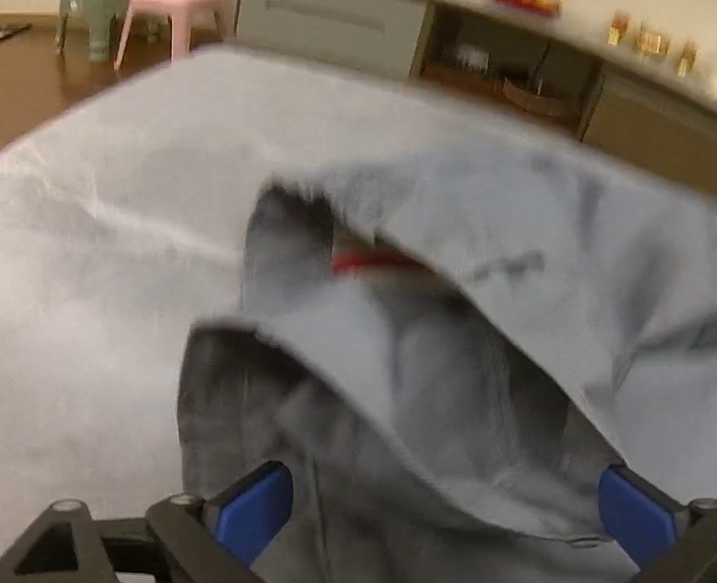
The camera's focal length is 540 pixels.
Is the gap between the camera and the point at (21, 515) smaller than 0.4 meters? Yes.
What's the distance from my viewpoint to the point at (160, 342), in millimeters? 264 millimeters.
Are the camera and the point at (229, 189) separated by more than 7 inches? Yes.
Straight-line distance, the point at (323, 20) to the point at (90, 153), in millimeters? 1293 millimeters.
